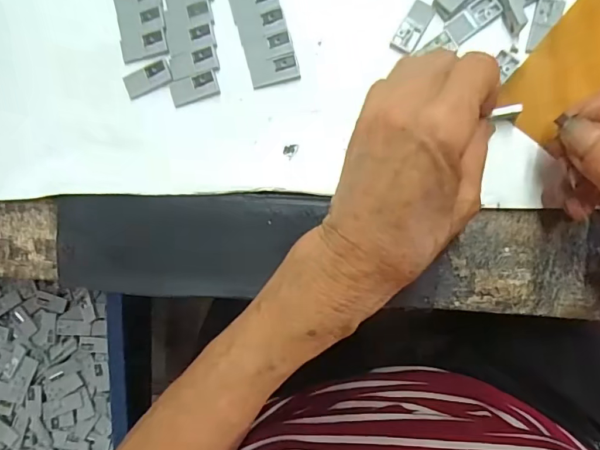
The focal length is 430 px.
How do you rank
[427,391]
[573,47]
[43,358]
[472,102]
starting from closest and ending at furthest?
[472,102], [573,47], [427,391], [43,358]

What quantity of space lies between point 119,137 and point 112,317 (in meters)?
0.180

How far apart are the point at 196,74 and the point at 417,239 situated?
0.158 meters

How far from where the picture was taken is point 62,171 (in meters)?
0.251

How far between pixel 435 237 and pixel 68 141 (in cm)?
21.5

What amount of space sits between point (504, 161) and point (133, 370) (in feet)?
1.091

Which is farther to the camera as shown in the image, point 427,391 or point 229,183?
point 427,391

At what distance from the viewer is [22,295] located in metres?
0.400

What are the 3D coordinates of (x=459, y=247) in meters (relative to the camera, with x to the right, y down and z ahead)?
(0.088, 0.013, 0.236)

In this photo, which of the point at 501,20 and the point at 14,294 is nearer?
the point at 501,20

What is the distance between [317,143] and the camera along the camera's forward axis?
9.51 inches

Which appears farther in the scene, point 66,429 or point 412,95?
point 66,429

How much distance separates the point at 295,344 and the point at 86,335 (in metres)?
0.284

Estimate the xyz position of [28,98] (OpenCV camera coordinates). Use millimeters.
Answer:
(-165, -77, 264)

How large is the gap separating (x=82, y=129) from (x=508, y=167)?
0.241 metres

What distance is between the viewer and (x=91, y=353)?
0.400 meters

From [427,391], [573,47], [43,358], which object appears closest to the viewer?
[573,47]

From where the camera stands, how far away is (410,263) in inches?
6.95

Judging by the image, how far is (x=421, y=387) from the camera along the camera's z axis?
11.59 inches

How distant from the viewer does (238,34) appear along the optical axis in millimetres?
246

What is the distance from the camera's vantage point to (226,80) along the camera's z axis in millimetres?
247

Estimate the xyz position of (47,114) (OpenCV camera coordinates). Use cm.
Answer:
(-15.2, -6.6, 26.1)

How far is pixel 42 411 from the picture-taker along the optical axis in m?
0.401
